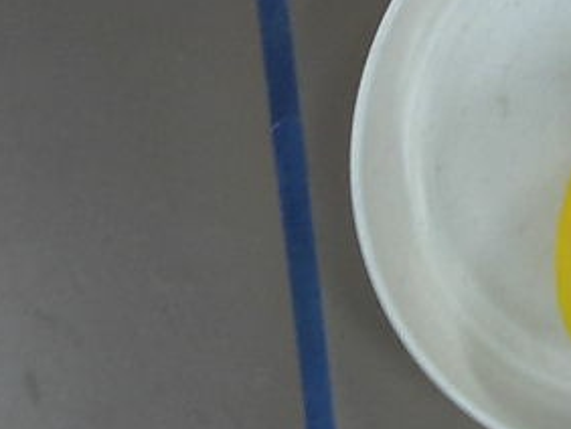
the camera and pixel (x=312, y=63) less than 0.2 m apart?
No.
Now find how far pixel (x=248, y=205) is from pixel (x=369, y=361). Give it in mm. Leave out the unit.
66
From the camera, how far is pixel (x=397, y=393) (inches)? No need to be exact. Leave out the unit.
13
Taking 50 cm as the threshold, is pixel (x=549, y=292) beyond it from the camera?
No.
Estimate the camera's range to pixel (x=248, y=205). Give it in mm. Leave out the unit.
309
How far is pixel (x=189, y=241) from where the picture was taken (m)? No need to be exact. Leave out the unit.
0.31
